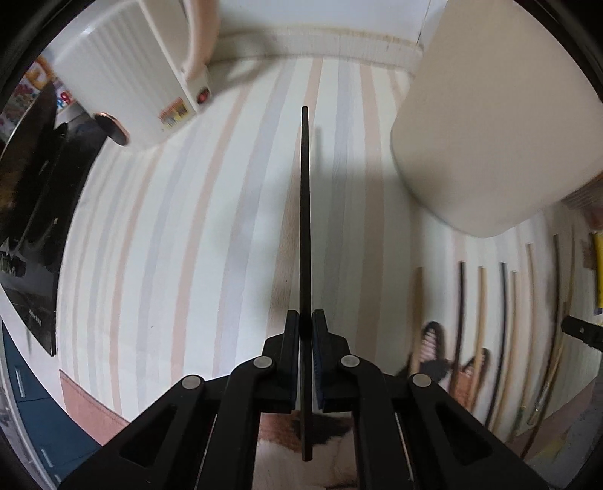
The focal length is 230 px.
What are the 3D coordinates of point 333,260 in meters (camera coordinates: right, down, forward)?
(0.023, 0.001, 0.178)

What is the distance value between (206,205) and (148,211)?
0.070 meters

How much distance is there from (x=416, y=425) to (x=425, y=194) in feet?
0.640

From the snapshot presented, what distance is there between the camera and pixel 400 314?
0.553ft

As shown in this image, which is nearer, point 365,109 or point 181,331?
point 181,331

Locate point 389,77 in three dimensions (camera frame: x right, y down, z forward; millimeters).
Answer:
(116, -247, 226)

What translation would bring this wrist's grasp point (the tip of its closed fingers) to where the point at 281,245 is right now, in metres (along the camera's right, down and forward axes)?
(-0.018, -0.045, 0.051)

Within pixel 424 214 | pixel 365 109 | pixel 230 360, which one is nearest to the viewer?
pixel 230 360

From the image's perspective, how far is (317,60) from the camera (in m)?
0.233

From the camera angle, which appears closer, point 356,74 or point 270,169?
point 270,169

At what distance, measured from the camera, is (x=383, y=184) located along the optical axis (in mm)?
192

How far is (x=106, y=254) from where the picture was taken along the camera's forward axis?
0.182 metres

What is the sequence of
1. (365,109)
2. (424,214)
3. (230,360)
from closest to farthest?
(230,360) < (424,214) < (365,109)

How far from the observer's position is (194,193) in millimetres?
193

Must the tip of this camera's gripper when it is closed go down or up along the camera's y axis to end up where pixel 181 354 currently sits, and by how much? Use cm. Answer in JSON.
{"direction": "down", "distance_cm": 4.6}

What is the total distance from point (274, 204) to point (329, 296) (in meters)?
0.088

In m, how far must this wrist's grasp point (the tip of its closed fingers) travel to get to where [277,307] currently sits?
0.046

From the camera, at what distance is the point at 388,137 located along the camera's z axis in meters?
0.203

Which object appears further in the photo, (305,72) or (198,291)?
(305,72)

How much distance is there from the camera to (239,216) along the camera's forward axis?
0.615ft

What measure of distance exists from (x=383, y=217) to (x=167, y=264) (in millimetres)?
194

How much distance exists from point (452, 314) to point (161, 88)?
35.9cm

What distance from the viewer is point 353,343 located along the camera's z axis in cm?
16.5

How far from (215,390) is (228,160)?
0.652 feet

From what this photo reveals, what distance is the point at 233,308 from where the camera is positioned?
0.172 metres

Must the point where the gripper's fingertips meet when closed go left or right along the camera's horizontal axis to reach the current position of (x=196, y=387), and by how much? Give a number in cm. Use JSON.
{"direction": "left", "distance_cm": 3.5}

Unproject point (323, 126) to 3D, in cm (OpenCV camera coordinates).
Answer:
(1.9, -13.4, 20.6)
